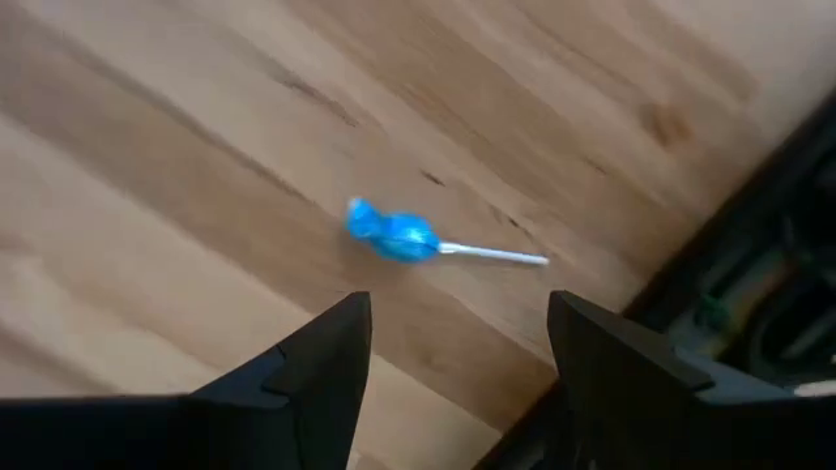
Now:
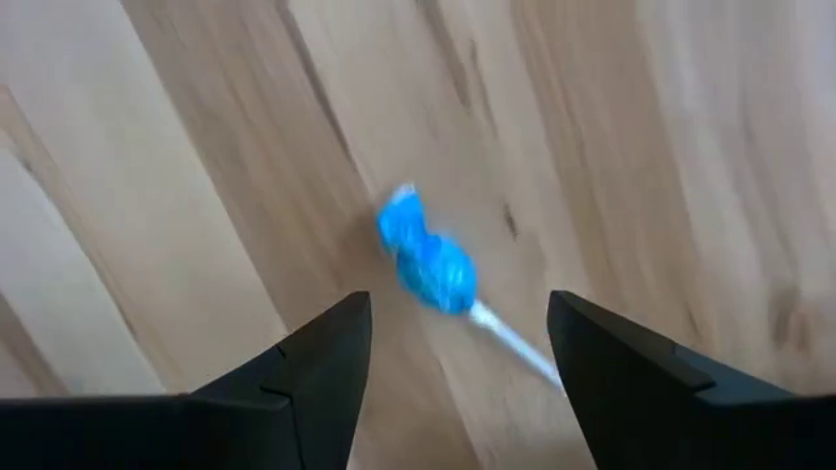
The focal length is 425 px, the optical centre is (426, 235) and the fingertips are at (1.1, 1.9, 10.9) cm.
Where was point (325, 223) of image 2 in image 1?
[317, 249]
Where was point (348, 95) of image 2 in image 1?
[284, 166]
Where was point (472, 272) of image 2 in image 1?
[426, 224]
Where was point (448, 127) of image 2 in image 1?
[356, 146]
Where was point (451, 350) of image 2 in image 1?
[447, 280]
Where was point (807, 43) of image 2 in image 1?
out of view
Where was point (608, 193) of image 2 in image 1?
[485, 125]
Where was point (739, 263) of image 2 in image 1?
[600, 109]
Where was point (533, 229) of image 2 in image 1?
[455, 177]
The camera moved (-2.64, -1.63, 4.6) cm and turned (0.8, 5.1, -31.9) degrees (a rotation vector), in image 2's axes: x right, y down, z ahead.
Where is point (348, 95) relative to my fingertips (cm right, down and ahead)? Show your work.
Same point in image 1: (284, 166)
Lens distortion: small
Corrected for the turn = (284, 166) rotated by (-0.8, -5.1, 31.9) degrees = (302, 93)
Shift in x = 302 - 348 = -46 px
Pixels from centre = 302 - 426 = -124 px
Depth = (focal length * move right - pixels from centre * move ahead) / shift = (425 * (-2.64) - (-124) * 4.6) / (-46) = (-1122 - (-570.4)) / (-46) = -551.6 / (-46) = 12.0 cm
Right of the camera = (x - centre x) * depth / focal length = (348 - 426) * 12.0 / 425 = -2.2 cm
Down from the camera = (y - centre y) * depth / focal length = (95 - 235) * 12.0 / 425 = -4.0 cm
From the fingertips = (right, down, depth) - fingertips = (-2.2, -4.0, 12.0) - (1.1, 1.9, 10.9) = (-3.3, -5.9, 1.1) cm
Between the fingers? no
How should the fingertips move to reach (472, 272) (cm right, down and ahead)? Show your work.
Same point in image 1: (426, 224)
Lens distortion: small
Corrected for the turn = (426, 224) rotated by (-0.8, -5.1, 31.9) degrees = (394, 221)
Shift in x = 394 - 472 = -78 px
Pixels from centre = 394 - 426 = -32 px
Depth = (focal length * move right - pixels from centre * move ahead) / shift = (425 * (-2.64) - (-32) * 4.6) / (-78) = (-1122 - (-147.2)) / (-78) = -974.8 / (-78) = 12.5 cm
Right of the camera = (x - centre x) * depth / focal length = (472 - 426) * 12.5 / 425 = 1.4 cm
Down from the camera = (y - centre y) * depth / focal length = (272 - 235) * 12.5 / 425 = 1.1 cm
From the fingertips = (right, down, depth) - fingertips = (1.4, 1.1, 12.5) - (1.1, 1.9, 10.9) = (0.3, -0.8, 1.6) cm
Between the fingers? no
